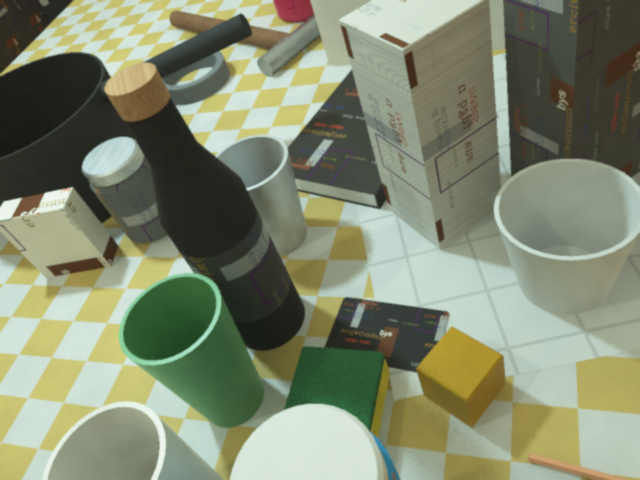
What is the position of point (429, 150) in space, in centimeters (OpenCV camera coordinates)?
(7.6, -6.2, 40.3)

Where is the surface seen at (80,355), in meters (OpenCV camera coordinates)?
(-0.209, 0.101, 0.505)

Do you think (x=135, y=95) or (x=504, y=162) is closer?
(x=135, y=95)

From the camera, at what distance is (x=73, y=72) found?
685mm

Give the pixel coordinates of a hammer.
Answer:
[260,38]

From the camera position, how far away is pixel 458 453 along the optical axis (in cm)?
36.3

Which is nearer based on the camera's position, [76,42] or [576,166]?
[576,166]

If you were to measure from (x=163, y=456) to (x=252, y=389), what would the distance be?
0.123 meters

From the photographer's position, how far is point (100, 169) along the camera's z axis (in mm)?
519

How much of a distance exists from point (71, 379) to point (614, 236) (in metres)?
0.440

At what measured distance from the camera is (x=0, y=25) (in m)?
2.714

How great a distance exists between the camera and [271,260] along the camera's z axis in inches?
16.06

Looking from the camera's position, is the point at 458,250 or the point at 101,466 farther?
the point at 458,250

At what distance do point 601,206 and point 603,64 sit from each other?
3.76 inches

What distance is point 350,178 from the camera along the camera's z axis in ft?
1.755

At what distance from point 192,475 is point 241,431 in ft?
0.340

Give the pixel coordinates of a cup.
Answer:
(568, 226)

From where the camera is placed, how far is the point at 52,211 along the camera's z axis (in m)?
0.517

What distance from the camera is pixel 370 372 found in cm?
38.6
